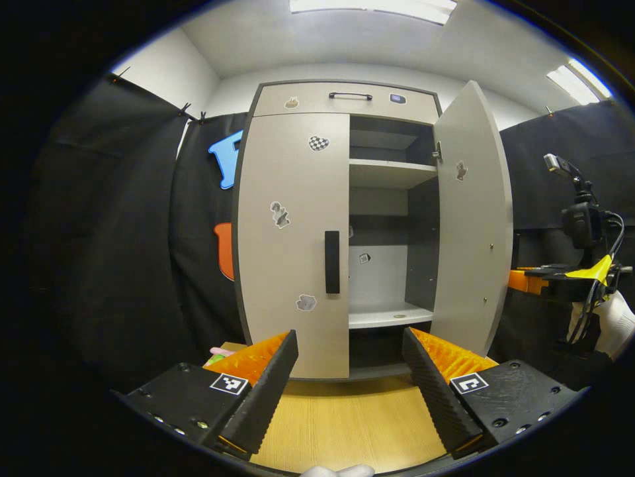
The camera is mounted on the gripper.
Measured from the camera, the closer of the cabinet at 331,231 and the spot at pixel 398,249 is the cabinet at 331,231.
The spot at pixel 229,138 is at a depth of 97.9 centimeters.
The spot at pixel 332,177 appears at a camera distance of 47.5 centimeters.
